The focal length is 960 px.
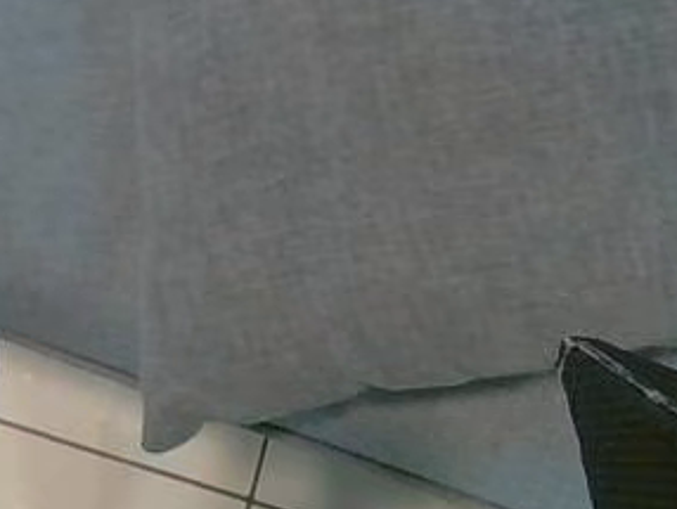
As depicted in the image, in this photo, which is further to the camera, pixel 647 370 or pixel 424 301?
pixel 424 301

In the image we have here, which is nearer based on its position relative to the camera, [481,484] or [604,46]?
[604,46]

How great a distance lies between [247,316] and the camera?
254 mm

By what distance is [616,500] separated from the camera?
10.9 centimetres

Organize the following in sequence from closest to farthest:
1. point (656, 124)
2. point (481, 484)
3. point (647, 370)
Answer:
point (647, 370) < point (656, 124) < point (481, 484)

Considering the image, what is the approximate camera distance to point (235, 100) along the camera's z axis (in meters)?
0.249

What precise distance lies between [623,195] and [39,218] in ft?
0.803

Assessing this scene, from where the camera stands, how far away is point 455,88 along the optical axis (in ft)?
0.776

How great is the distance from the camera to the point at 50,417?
772 millimetres

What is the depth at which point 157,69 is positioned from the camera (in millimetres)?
259

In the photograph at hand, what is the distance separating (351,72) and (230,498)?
1.831 ft

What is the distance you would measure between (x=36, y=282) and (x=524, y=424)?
0.664 ft

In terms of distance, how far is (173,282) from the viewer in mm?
258

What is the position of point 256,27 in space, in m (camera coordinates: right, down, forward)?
(-0.022, -0.059, 0.249)

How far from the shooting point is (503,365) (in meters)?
0.252

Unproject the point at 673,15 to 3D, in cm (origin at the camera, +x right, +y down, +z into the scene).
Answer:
(7.5, -5.4, 22.8)

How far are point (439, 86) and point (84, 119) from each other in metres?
0.199
